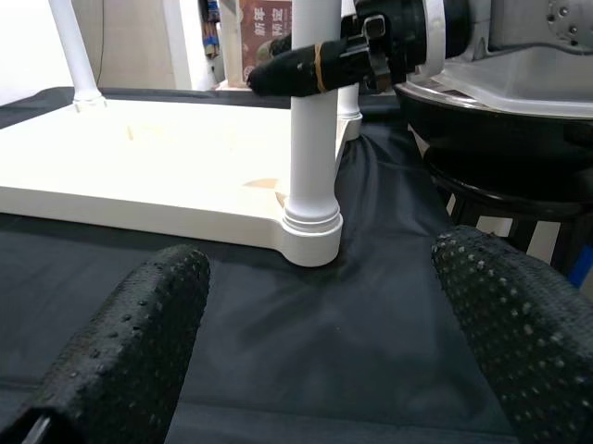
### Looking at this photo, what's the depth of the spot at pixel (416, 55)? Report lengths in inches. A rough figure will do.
9 inches

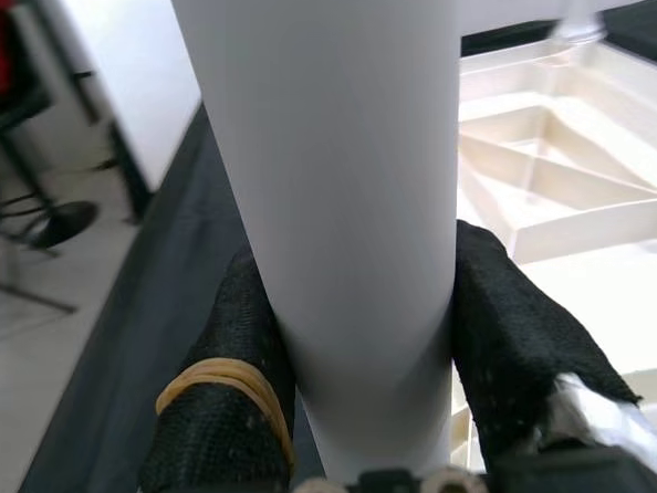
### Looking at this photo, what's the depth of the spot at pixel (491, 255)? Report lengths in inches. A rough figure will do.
3 inches

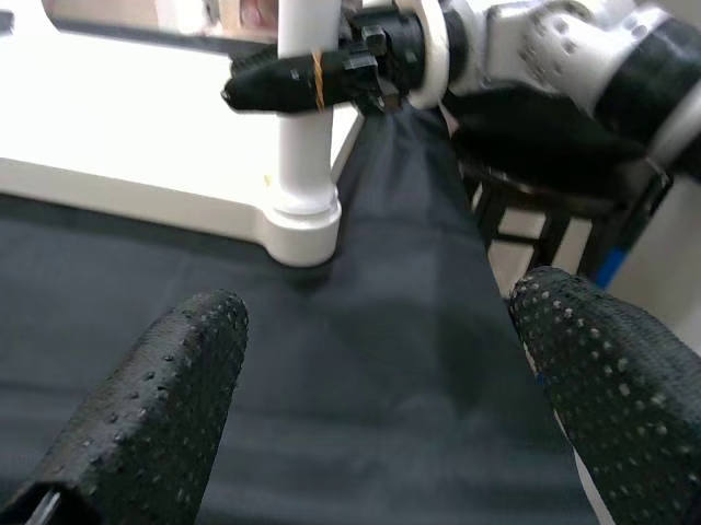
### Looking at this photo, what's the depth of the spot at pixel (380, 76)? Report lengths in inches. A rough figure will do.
10 inches

